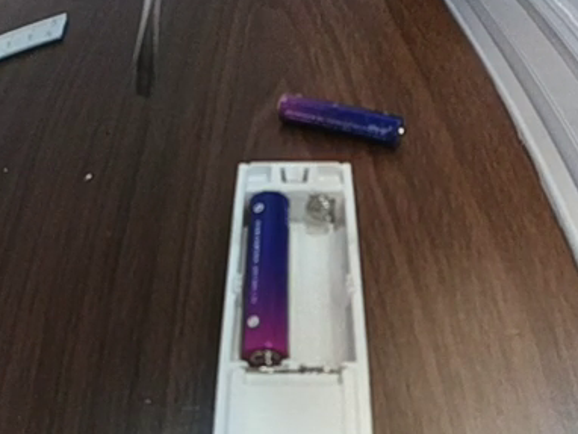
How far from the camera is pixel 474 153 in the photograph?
0.537 ft

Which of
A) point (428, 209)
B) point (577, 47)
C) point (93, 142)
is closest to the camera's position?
point (428, 209)

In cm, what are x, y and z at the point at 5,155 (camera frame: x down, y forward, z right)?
(-2.9, 18.8, -11.6)

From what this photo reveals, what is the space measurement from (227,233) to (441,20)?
0.502 feet

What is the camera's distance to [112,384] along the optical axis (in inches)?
4.73

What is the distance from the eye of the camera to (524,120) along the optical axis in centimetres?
17.4

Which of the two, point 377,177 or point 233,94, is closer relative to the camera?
point 377,177

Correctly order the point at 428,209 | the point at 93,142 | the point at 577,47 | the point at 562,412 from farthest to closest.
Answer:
the point at 577,47 > the point at 93,142 > the point at 428,209 > the point at 562,412

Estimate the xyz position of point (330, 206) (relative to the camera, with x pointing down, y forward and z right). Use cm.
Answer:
(-0.3, 12.6, 1.0)

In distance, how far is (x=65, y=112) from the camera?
0.658ft

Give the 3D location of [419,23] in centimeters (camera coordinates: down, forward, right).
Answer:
(-9.2, 22.2, 6.0)

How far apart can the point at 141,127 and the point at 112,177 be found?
0.087 feet

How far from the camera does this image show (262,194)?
0.124m

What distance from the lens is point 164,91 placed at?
0.201m

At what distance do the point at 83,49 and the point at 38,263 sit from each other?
0.136 metres

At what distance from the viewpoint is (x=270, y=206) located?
0.121m

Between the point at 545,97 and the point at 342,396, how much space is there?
155 millimetres

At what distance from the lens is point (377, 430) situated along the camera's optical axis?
0.108 m

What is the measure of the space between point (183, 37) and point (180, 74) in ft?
0.113

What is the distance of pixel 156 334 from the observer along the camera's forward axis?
12.9 cm

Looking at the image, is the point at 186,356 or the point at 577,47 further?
the point at 577,47

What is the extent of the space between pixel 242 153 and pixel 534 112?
0.110 meters

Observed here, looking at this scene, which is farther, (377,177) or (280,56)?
(280,56)
